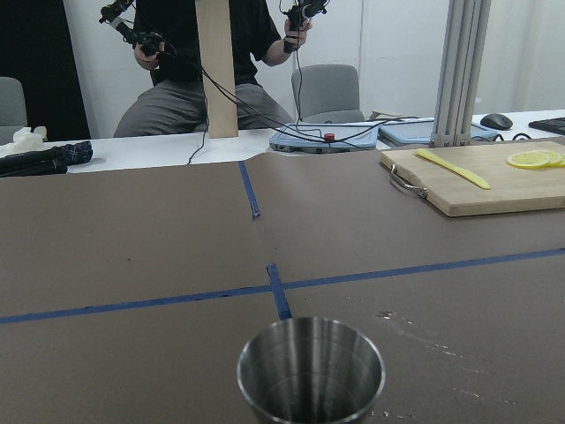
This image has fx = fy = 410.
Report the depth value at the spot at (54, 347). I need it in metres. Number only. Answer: 0.314
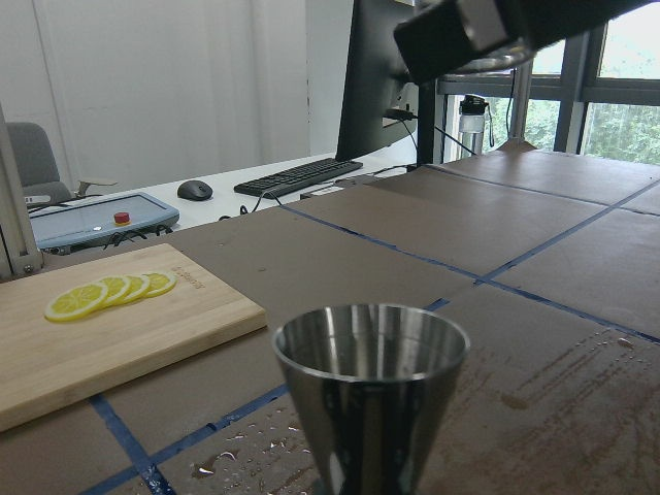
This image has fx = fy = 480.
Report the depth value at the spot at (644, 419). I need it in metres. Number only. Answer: 0.337
